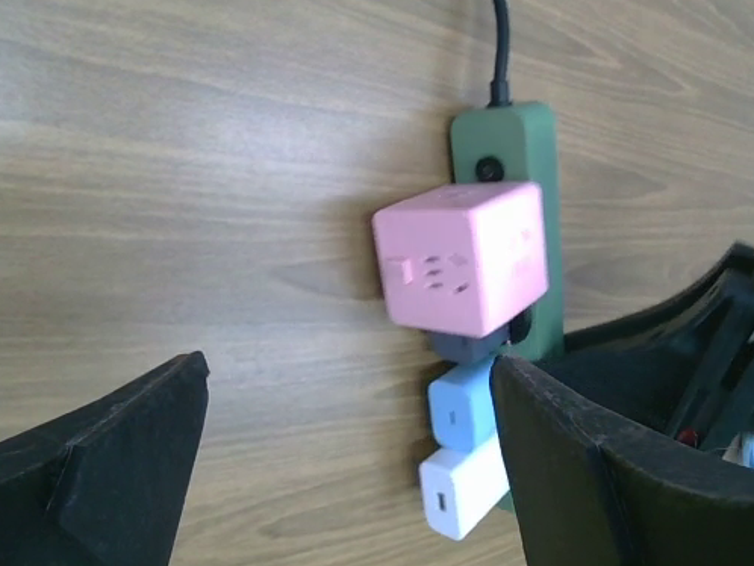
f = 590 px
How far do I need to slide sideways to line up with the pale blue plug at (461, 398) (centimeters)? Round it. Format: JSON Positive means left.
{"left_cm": -5}
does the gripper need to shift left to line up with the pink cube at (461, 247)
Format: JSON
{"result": false}
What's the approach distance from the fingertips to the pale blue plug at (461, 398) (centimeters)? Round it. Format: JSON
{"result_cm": 8}
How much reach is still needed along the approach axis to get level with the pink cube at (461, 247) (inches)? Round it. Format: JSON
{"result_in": 4}
